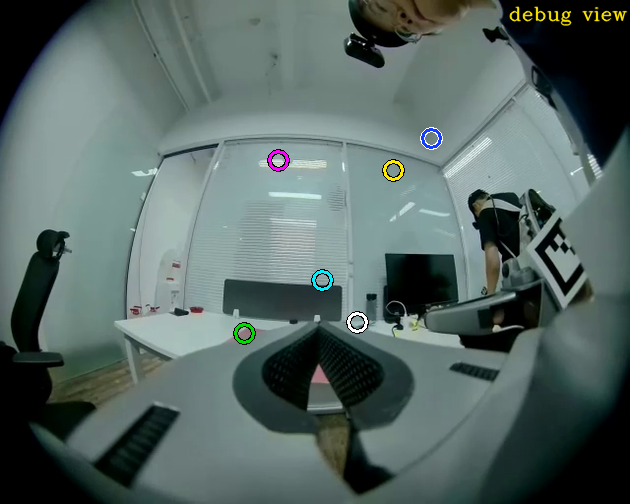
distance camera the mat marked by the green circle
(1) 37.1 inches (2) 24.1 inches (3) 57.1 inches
2
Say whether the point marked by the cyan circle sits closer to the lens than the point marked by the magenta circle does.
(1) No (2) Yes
2
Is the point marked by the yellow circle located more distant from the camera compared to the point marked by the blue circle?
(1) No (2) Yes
1
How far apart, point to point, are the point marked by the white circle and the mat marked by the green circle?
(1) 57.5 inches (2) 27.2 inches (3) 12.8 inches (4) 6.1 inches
2
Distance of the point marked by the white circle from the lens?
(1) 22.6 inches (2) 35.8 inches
2
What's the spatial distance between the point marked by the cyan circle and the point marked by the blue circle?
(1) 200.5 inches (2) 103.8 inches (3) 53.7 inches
2
